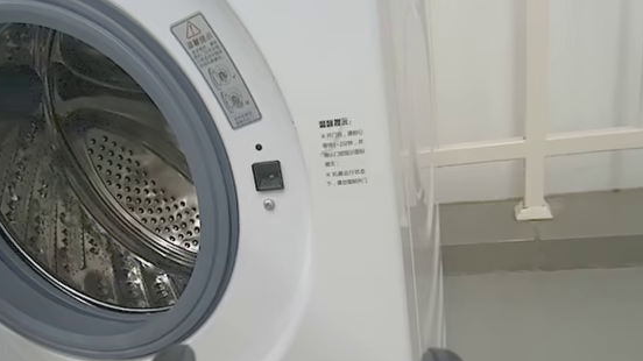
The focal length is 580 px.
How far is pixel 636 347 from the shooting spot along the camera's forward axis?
2.971ft

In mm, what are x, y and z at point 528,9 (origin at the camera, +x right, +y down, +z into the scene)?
(366, -300, 1102)

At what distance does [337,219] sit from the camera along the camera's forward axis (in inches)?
16.00

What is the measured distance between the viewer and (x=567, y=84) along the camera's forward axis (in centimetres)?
116.9

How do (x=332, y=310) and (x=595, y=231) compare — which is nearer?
(x=332, y=310)

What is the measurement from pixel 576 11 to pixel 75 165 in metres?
0.917

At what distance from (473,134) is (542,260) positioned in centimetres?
29.0

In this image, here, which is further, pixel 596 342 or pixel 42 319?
pixel 596 342

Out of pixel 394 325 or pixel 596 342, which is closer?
pixel 394 325

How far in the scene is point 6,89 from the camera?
0.632m

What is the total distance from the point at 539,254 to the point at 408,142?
2.764 feet

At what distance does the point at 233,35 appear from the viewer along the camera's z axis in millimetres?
394

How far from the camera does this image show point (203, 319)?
1.604 ft

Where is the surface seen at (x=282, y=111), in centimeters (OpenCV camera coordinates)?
(-2.8, -4.6, 40.2)

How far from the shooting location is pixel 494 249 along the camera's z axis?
1166 mm

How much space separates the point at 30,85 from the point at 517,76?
868 mm

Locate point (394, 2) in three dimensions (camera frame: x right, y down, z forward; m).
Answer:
(0.046, -0.113, 0.397)

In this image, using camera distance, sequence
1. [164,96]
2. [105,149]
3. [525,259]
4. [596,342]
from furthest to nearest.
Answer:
[525,259] > [596,342] > [105,149] > [164,96]

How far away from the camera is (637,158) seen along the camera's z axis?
1.258m

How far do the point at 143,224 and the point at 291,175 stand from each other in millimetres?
487

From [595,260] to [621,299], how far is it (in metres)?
0.128

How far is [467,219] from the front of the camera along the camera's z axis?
1.255m

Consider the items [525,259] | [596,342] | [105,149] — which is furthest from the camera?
[525,259]
